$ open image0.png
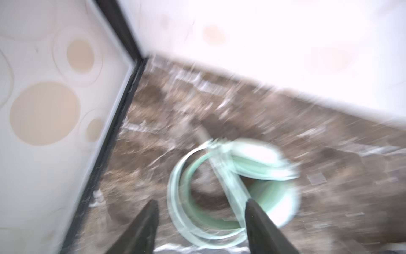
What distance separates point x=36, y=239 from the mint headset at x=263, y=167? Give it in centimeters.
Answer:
43.8
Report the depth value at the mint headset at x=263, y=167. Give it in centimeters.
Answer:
23.5
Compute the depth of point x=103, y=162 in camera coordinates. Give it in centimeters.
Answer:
33.4
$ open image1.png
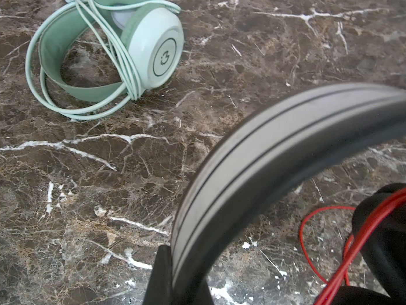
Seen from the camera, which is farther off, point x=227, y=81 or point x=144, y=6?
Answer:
point x=227, y=81
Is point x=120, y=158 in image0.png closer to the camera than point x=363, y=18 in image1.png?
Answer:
Yes.
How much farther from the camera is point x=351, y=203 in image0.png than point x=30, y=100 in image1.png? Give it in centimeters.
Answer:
5.3
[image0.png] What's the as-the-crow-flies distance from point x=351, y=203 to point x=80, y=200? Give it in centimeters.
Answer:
62.5
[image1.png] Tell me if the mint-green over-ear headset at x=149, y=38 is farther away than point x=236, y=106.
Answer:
No.
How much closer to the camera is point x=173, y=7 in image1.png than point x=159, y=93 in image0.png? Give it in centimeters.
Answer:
10.3
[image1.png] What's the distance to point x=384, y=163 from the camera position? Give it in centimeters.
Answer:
34.8
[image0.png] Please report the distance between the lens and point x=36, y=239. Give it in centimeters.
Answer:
26.8
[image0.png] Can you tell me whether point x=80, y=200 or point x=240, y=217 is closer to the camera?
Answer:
point x=240, y=217
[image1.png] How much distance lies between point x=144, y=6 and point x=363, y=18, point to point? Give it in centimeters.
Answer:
43.5
